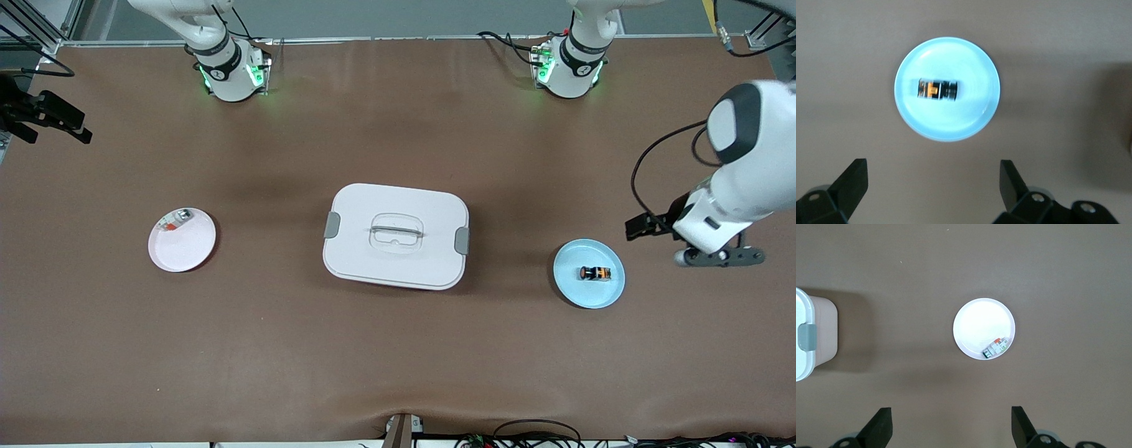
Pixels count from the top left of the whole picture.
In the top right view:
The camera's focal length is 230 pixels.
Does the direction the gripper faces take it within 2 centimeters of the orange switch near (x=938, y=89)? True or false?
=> False.
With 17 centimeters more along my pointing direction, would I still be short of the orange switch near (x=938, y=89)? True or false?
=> True.
